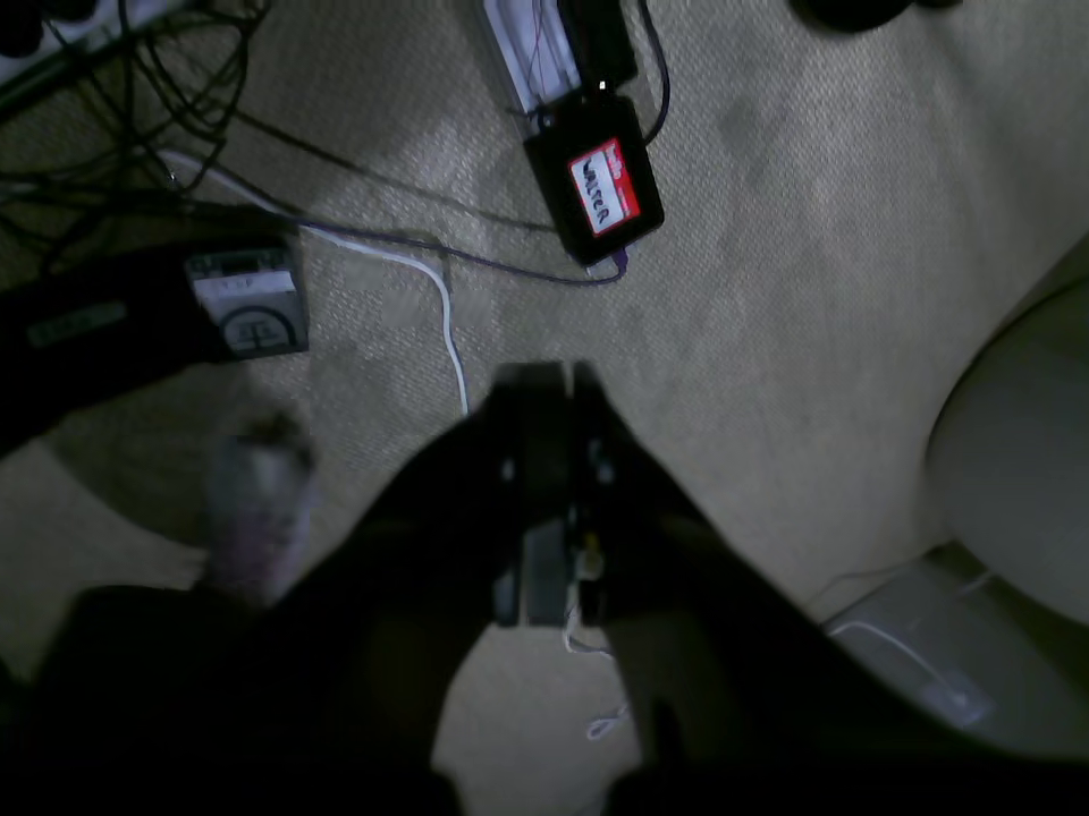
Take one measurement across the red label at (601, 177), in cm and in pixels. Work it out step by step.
True span ~ 7.3 cm
Opposite edges: (591, 150), (619, 223)
Span in the image = sqrt((619 - 591)**2 + (223 - 150)**2) = 78 px
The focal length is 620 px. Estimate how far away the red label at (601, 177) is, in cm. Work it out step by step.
Distance from the camera = focal length * true span / span in the image = 620 * 7.3 / 78 = 58.0 cm
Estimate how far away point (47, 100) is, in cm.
48.4
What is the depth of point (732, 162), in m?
0.714
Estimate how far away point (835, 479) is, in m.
1.124
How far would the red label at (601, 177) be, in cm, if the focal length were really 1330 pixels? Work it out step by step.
Distance from the camera = focal length * true span / span in the image = 1330 * 7.3 / 78 = 124.5 cm
